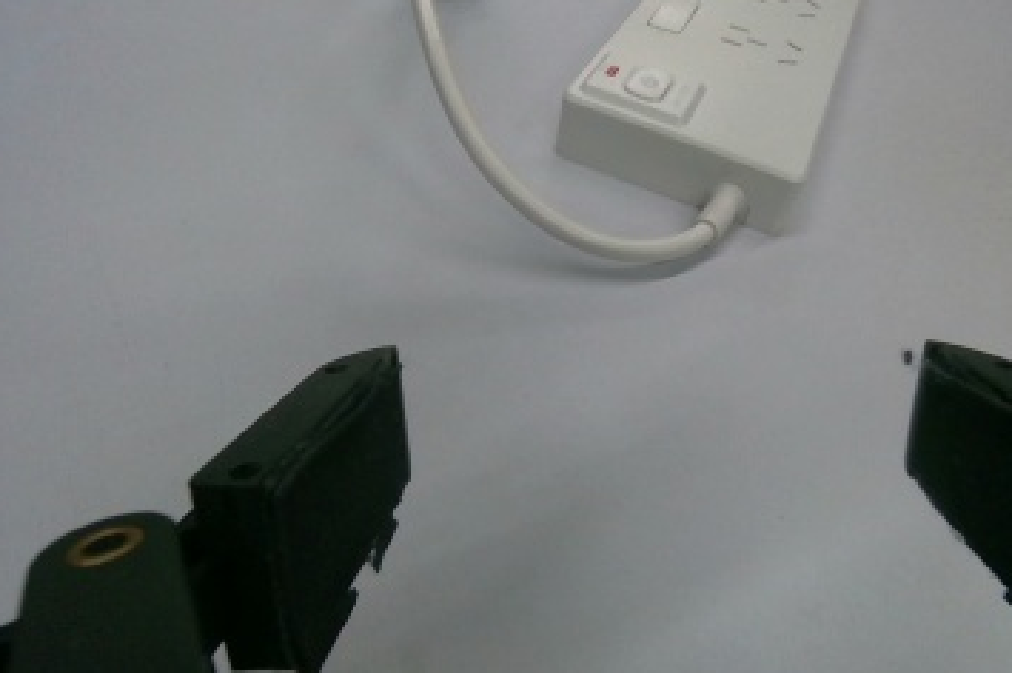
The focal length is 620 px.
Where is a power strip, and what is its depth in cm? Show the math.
Location: (694, 106)
Endpoints: (605, 45), (821, 118)
Apparent size = √((821 - 605)² + (118 - 45)²) = 228 px
Actual size ≈ 8.3 cm
Depth = focal length × actual size / apparent size = 620 × 8.3 / 228 = 22.6 cm
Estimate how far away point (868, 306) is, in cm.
20.2
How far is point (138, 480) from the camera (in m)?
0.140
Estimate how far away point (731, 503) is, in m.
0.155
